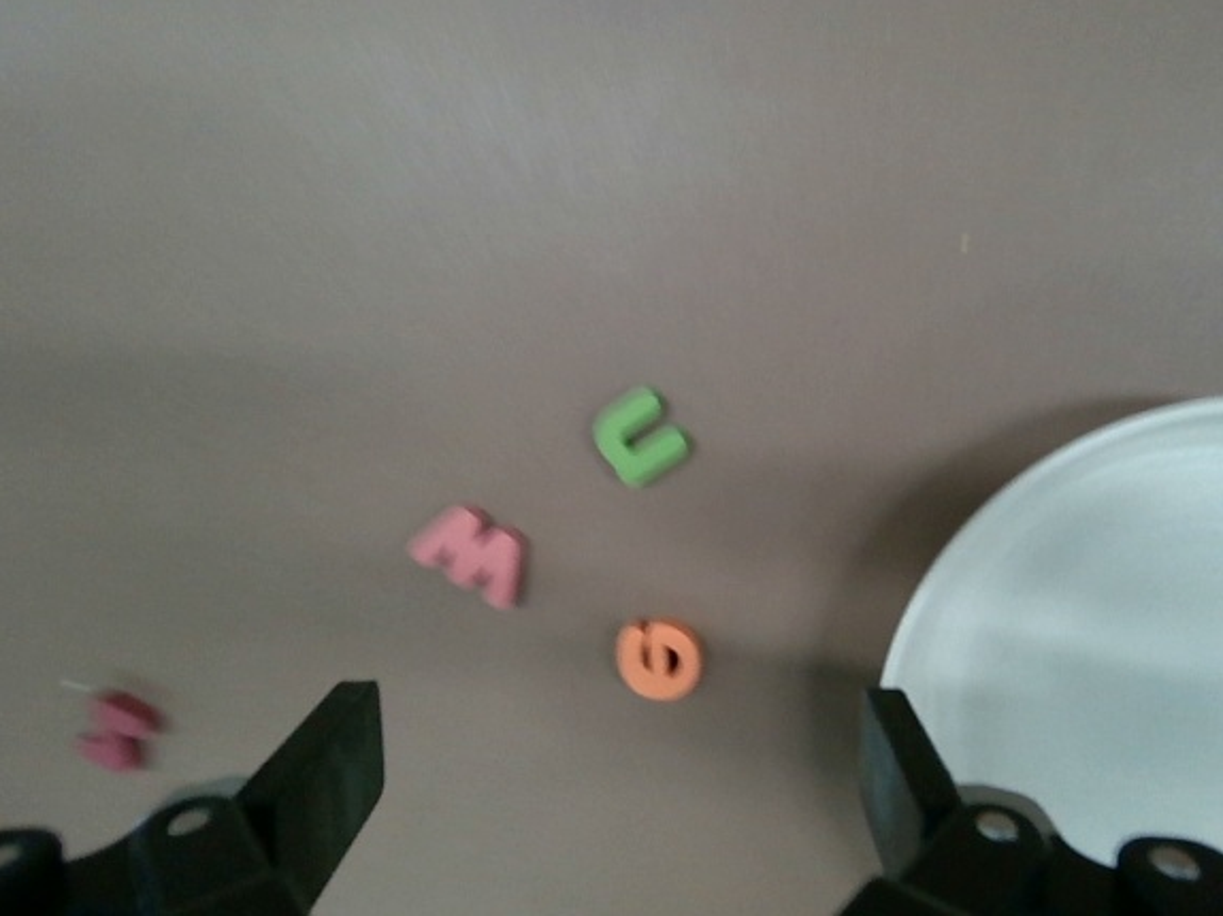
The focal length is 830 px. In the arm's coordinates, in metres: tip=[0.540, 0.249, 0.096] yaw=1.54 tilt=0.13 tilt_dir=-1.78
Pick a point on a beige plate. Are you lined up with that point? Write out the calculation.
Beige plate: at (1189, 597)
Spot straight below the gripper: (686, 562)
Error right in the picture ≈ 0.150 m
Error up in the picture ≈ -0.006 m
Picture right, in the arm's axes = (cos(yaw), sin(yaw)) = (cos(1.54), sin(1.54)) = (0.031, 1.000)
Picture up, in the arm's axes = (-sin(yaw), cos(yaw)) = (-1.000, 0.031)
Move = error right × picture right + error up × picture up = 0.150 × (0.031, 1.000) + (-0.006) × (-1.000, 0.031) = (0.011, 0.150) m
Goal = tip + move = (0.540, 0.249) + (0.011, 0.150) = (0.551, 0.399) m
Length of the move = √(0.011² + 0.150²) = 0.150 m
Lined up (within 0.02 m)? 0.150 ≥ 0.02, so no
